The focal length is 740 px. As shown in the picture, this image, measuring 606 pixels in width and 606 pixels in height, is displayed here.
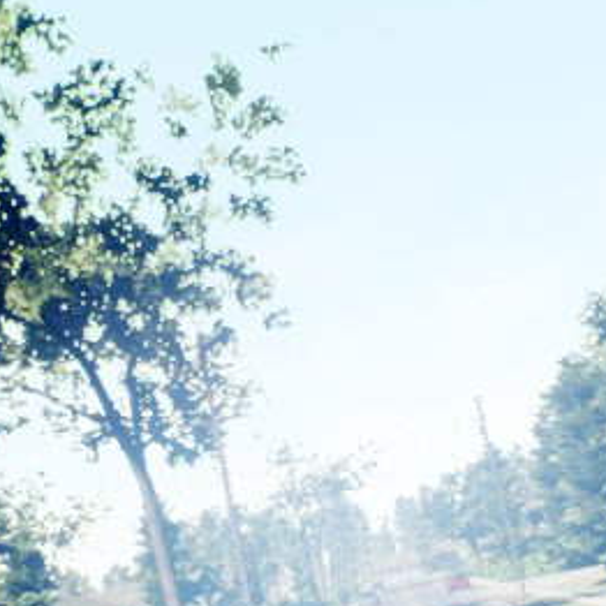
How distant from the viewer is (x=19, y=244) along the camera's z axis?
77.2ft

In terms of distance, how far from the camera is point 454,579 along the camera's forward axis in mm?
59416

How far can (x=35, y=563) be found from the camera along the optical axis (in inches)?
1761

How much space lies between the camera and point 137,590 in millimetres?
59875

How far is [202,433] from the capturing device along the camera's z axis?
31161 millimetres

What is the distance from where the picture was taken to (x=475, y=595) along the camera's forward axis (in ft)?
162

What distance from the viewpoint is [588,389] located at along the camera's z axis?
38.4 m

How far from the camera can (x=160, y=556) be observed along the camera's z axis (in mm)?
26036

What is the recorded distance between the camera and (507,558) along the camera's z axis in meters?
60.1
